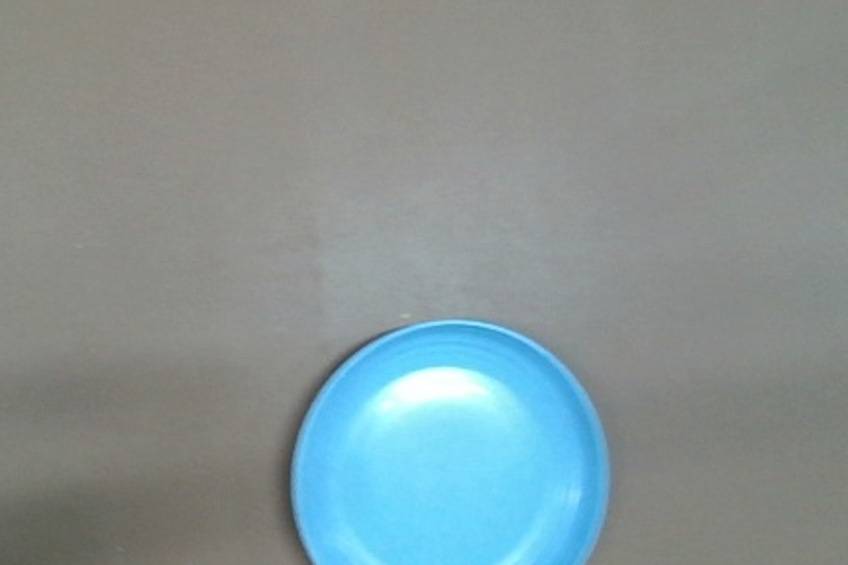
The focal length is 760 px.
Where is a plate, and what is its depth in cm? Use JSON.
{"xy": [452, 479], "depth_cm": 48.4}
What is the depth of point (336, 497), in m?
0.471
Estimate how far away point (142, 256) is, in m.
0.472
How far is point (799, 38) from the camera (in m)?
0.520
